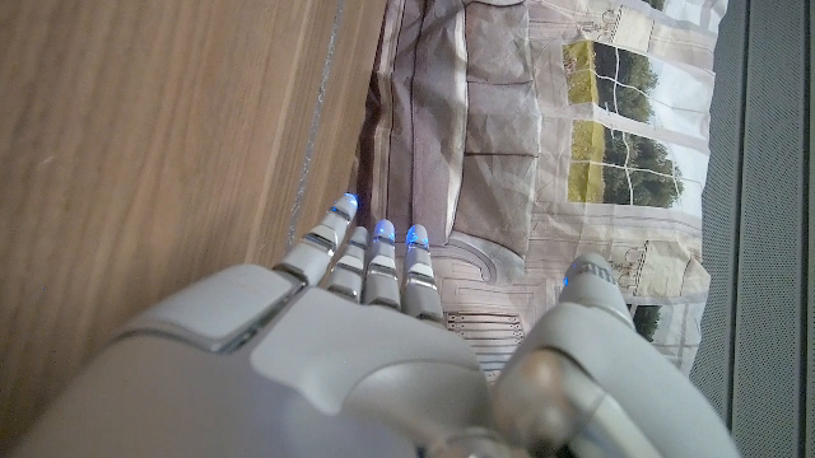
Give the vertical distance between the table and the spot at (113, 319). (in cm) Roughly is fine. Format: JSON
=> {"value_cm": 0}
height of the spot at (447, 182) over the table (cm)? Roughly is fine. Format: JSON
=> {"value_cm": 20}
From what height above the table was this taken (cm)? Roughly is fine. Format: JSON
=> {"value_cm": 12}
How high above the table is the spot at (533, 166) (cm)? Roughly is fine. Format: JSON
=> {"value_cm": 36}
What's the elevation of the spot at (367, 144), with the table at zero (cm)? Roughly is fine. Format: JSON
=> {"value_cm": 2}
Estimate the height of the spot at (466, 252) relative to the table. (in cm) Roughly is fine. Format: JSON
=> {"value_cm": 26}
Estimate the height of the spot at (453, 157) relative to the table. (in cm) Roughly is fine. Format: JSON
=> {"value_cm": 20}
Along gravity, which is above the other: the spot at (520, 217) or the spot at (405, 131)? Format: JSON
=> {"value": "spot at (520, 217)"}
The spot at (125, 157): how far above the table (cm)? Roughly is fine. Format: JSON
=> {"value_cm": 0}
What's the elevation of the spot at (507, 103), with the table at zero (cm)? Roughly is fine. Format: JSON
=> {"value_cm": 29}
